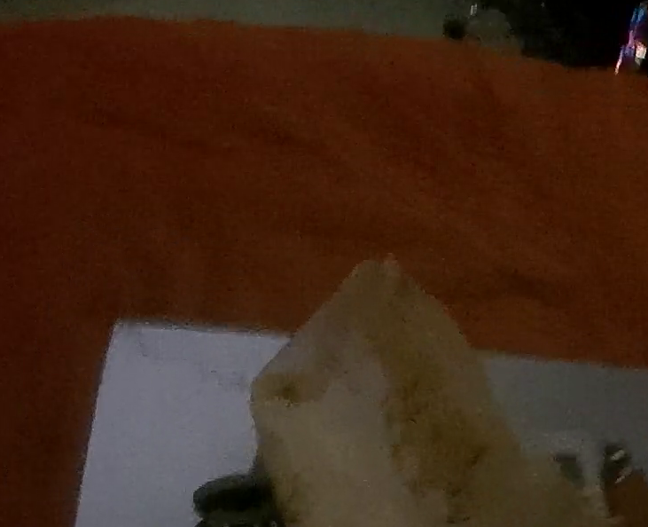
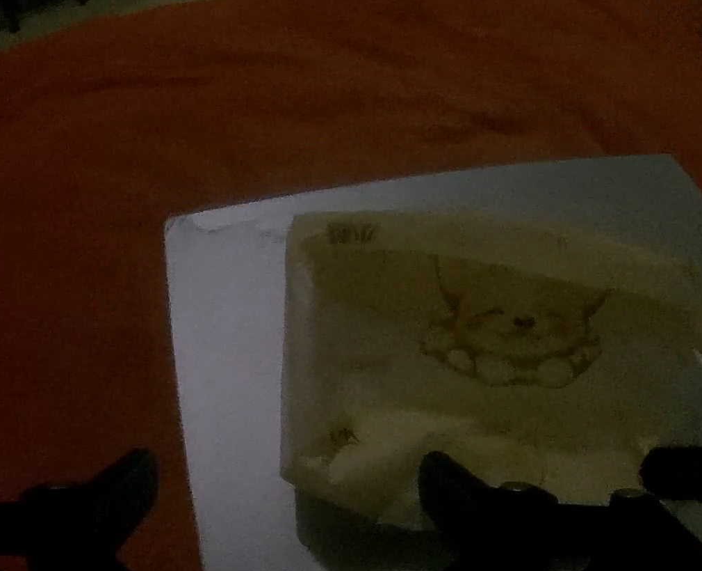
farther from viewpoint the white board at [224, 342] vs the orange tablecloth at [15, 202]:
the orange tablecloth
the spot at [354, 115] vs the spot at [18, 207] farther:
the spot at [354, 115]
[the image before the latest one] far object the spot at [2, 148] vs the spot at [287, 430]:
the spot at [2, 148]
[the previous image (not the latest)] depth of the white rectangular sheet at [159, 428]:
27.1 cm
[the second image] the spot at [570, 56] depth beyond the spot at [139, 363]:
24.0 cm
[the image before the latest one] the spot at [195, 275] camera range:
38.3 cm
